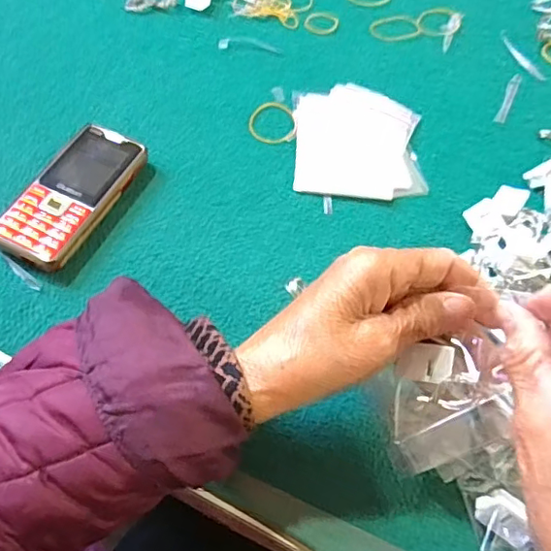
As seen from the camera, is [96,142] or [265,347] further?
[96,142]

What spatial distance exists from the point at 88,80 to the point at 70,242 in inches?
7.45

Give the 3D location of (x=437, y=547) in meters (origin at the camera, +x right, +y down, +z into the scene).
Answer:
(0.084, 0.146, 0.303)

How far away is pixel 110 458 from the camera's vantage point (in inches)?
9.48

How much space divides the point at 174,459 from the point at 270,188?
24.1cm

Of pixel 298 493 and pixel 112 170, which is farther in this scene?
pixel 112 170

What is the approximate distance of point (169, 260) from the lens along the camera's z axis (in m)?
0.380

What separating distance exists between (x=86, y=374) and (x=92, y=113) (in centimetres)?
27.6

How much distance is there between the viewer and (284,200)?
42.3 cm

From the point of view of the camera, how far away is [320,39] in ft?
1.762

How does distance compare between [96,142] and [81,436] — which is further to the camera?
[96,142]

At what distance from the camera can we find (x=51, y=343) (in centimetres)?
28.0

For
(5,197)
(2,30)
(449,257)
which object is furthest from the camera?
(2,30)

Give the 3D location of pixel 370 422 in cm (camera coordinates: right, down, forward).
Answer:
(5.4, 8.8, 33.6)

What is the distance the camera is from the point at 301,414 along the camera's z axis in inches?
13.07

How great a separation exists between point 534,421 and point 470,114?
1.083ft

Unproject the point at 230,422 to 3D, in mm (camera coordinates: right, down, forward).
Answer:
(-22, 69, 251)

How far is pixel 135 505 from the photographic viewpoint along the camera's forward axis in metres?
0.260

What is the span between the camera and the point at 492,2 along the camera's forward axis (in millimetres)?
597

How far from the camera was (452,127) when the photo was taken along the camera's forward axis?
48.9 cm

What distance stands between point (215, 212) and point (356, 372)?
19.5cm

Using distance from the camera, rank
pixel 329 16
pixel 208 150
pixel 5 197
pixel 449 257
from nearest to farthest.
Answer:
pixel 449 257
pixel 5 197
pixel 208 150
pixel 329 16

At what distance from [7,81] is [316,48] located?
0.280 m
